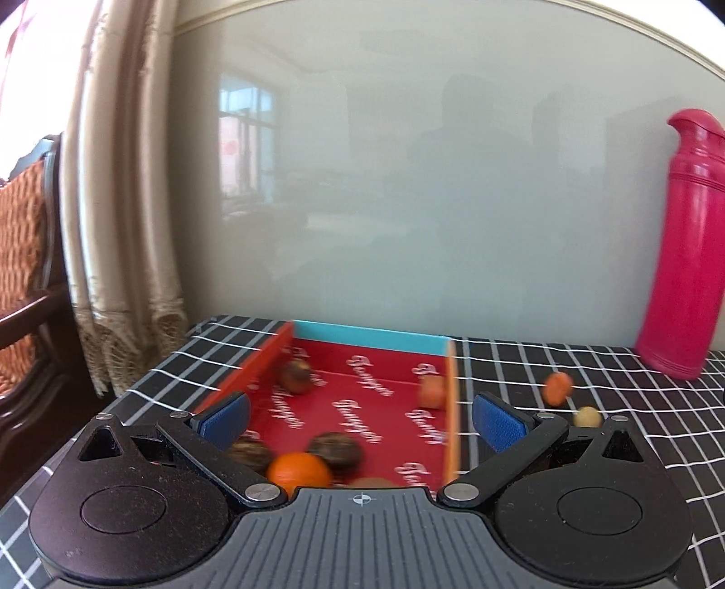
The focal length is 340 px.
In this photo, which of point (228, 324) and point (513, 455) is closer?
point (513, 455)

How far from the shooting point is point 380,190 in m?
0.452

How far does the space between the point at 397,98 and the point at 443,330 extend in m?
0.347

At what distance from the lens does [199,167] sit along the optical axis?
0.492 meters

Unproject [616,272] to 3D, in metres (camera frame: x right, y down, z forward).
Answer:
(0.388, -0.060, 0.409)

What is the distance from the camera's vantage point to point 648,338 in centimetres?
37.1

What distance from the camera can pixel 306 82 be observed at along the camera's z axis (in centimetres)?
41.4

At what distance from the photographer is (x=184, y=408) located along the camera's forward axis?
11.50 inches

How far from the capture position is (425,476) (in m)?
0.231

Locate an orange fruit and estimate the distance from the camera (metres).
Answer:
(558, 388), 0.303 metres

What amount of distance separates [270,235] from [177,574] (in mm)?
514

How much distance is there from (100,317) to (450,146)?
0.584 metres

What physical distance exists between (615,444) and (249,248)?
537mm

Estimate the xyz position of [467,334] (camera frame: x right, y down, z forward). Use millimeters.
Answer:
(159, 33, 494)

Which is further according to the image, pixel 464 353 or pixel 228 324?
pixel 228 324

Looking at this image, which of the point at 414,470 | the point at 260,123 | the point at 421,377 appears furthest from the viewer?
the point at 260,123

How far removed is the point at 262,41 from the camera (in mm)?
396

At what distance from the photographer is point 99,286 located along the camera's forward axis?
411 millimetres
